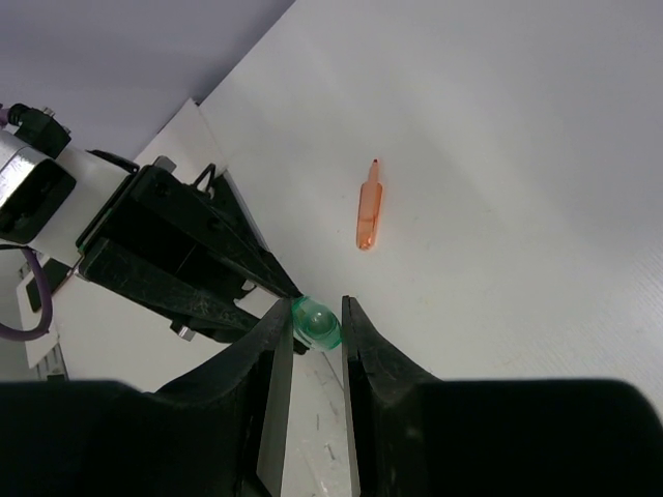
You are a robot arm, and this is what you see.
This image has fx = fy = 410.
Distance of the point at 333,146 from camera < 9 inches? Answer yes or no.
Answer: no
Given the point at 408,312 and the point at 78,231, return the one farther from the camera.
Answer: the point at 408,312
Length of the straight line joining the point at 424,145 and the point at 255,112?
Answer: 11.6 inches
Work out how far the point at 408,312 is from the point at 440,243.
Answer: 3.4 inches
How far back from the lens is the point at 424,145?
Answer: 19.5 inches
Find the distance between the point at 78,231 and the point at 397,311.
Answer: 13.5 inches
Give the depth of the point at 440,243 relative to the camera.
Answer: 18.3 inches
What depth would a depth sensor at the camera report for the point at 397,311?
Answer: 18.7 inches
